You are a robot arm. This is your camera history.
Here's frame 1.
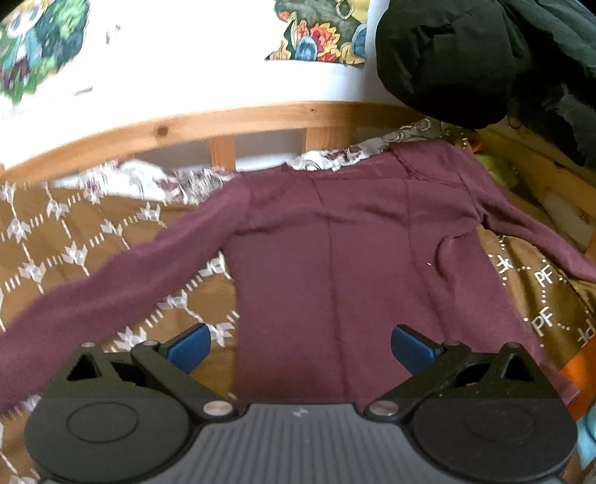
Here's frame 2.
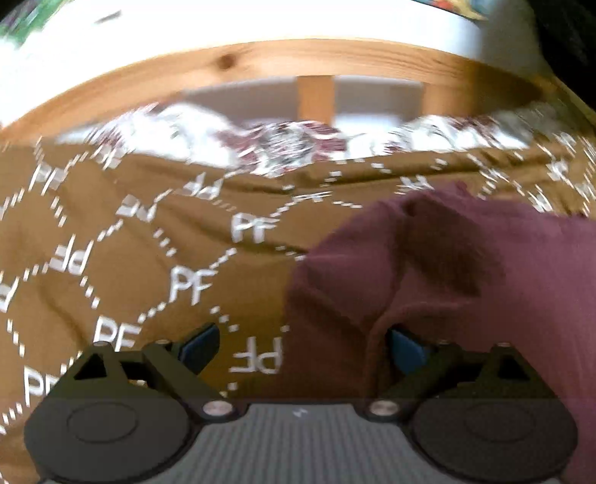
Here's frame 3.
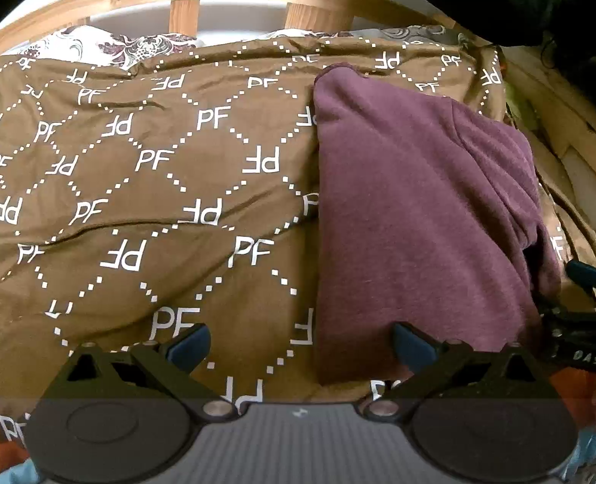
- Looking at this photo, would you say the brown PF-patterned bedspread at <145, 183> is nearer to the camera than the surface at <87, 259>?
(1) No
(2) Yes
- 1
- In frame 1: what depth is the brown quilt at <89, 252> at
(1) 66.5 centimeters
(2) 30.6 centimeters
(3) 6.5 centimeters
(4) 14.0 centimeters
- 2
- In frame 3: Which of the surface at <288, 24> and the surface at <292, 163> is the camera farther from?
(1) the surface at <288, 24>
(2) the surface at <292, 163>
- 1
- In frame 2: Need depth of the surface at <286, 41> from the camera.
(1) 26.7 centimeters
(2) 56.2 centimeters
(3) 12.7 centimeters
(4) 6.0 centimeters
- 1
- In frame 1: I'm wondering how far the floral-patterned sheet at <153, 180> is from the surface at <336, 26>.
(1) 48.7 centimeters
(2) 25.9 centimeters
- 1
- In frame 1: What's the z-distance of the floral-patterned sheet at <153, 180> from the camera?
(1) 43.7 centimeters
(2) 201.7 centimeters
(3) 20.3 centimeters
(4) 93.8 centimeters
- 1
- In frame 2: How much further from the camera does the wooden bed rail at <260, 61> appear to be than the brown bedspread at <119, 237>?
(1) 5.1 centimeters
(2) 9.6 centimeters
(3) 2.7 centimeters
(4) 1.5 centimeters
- 2
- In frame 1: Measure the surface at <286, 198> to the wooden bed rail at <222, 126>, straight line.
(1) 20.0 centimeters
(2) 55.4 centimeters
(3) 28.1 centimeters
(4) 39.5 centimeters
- 1
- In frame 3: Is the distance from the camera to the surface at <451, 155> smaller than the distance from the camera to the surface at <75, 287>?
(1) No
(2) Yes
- 1
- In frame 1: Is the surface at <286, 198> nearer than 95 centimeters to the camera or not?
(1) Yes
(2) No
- 1
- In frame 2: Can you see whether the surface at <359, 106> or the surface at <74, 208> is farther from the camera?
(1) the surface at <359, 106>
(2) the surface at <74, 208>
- 1
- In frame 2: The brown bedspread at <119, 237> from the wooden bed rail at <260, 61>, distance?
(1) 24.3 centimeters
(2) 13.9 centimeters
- 1
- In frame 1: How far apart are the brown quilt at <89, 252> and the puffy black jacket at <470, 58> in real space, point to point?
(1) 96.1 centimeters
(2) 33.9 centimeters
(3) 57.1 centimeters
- 3
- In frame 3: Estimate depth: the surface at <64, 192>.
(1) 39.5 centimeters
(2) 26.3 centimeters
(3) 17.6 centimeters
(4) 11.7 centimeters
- 3
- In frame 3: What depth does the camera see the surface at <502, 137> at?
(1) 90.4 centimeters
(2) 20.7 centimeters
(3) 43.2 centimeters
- 2
